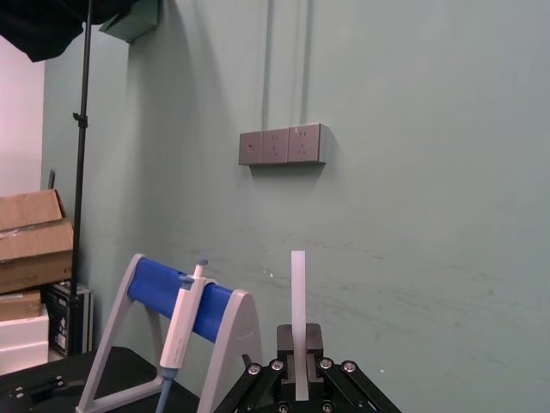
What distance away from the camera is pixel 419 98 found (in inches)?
25.58

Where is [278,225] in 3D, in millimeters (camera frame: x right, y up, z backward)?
(-1, -36, -874)

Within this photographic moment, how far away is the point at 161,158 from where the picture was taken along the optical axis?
124.1 cm

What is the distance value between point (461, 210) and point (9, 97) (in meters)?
2.569

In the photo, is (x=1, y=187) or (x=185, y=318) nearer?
(x=185, y=318)

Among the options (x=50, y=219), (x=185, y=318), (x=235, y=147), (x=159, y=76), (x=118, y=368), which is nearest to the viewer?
(x=185, y=318)

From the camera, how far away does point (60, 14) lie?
3.424 feet

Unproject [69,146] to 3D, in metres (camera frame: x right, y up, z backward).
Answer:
(-1.195, 0.373, -1.917)

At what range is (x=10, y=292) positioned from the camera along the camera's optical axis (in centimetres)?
152.5

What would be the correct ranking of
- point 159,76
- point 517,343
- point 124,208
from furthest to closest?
point 124,208
point 159,76
point 517,343

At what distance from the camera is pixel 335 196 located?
0.765 meters

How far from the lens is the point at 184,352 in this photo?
44.4 centimetres

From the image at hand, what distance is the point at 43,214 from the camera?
5.193 feet

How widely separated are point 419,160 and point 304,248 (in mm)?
327

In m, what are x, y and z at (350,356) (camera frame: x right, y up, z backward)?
(0.156, -0.315, -0.734)

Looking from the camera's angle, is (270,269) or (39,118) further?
(39,118)

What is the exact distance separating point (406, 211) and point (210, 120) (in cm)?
67.1

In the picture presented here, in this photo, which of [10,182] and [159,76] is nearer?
[159,76]

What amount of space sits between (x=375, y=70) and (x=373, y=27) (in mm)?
94

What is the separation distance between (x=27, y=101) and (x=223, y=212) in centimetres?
195.6

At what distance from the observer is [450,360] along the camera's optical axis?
1.992ft

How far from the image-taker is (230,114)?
0.997 meters

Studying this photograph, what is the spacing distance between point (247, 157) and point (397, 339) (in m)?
0.560
